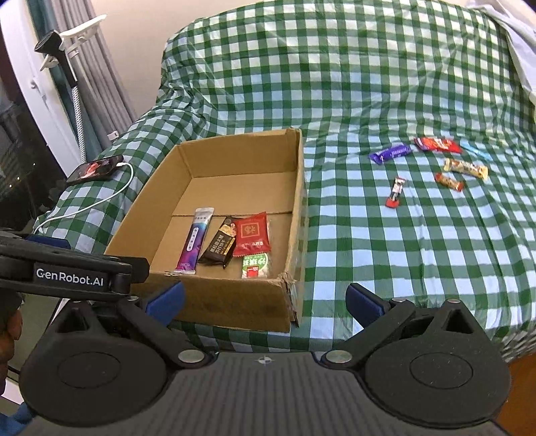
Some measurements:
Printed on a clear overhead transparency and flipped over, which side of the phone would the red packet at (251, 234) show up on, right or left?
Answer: Left.
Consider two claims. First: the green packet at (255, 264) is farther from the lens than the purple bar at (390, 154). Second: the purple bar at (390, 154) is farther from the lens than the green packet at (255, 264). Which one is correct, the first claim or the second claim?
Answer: The second claim.
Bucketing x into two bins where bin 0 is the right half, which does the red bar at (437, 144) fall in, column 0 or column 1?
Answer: Column 0.
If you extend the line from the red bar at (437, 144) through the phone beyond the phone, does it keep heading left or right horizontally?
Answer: Left.
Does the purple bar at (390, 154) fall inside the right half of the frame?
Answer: Yes.
